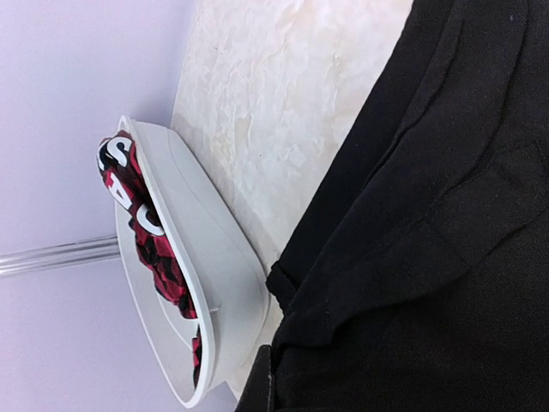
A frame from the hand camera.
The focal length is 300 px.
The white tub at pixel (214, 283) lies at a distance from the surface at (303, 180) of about 9.9 centimetres.
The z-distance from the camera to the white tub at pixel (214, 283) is 21.5 centimetres.
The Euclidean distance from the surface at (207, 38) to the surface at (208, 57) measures 2.8 centimetres.
